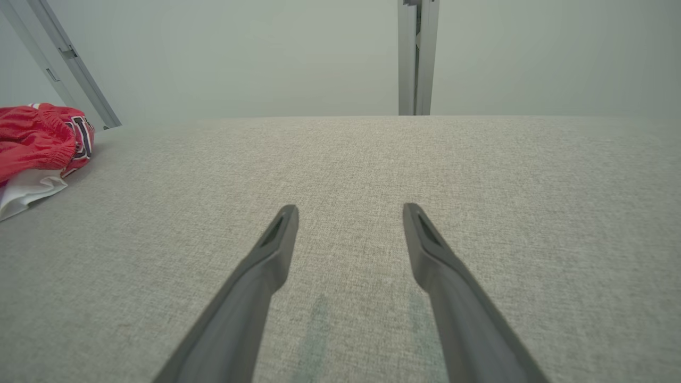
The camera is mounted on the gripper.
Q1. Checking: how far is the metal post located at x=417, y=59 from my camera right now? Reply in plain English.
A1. 56.4 cm, roughly.

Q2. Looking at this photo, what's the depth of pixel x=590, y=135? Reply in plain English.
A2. Roughly 24.1 cm from the viewpoint.

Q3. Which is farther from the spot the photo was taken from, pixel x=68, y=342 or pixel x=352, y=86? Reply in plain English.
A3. Pixel x=352, y=86 is further away.

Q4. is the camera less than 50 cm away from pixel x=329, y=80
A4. No.

